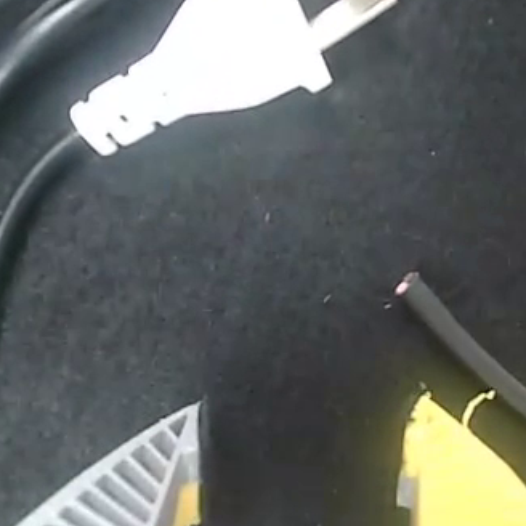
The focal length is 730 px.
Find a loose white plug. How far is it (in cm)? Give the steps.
Pixel: (217, 40)
Edges: (182, 3), (275, 99)
Size in the image = √((275 − 182)² + (99 − 3)²) = 134 px
True size ≈ 2.0 cm
Depth = focal length × true size ÷ size in the image = 730 × 2.0 ÷ 134 = 10.9 cm
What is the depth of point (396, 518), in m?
0.140
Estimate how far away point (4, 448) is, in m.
0.128
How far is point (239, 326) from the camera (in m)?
0.130
